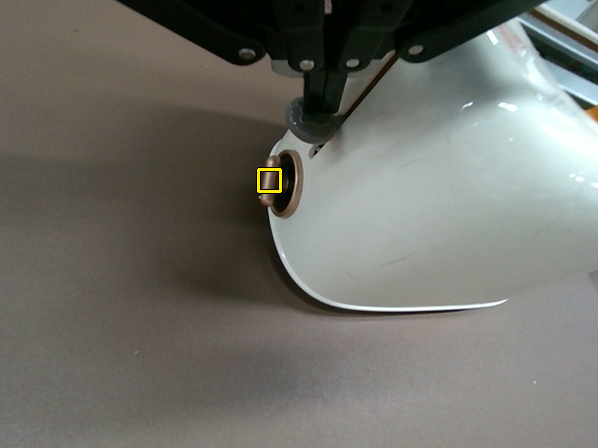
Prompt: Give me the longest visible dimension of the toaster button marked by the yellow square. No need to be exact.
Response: 4 cm

